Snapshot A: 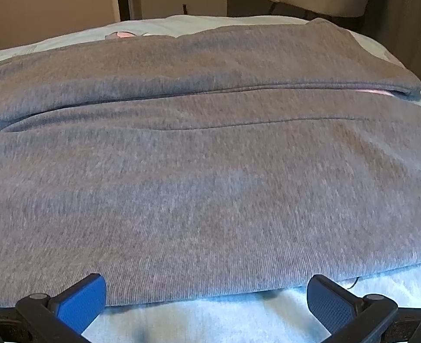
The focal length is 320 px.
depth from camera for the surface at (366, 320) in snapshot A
about 72 mm
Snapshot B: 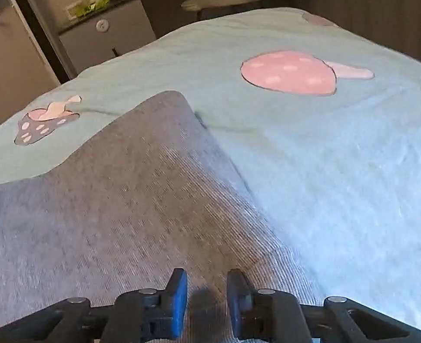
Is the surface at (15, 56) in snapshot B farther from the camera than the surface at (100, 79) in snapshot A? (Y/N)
Y
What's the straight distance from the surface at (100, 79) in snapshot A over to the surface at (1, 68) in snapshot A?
about 231 mm
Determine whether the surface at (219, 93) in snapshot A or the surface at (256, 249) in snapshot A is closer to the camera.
the surface at (256, 249) in snapshot A
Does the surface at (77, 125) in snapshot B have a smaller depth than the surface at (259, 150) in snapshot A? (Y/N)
N
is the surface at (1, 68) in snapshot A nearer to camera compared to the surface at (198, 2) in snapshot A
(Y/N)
Y
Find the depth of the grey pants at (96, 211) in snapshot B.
about 208 mm
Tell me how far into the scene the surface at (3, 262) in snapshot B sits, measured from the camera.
about 189 mm
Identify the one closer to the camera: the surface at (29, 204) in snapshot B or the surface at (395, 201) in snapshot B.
the surface at (395, 201) in snapshot B
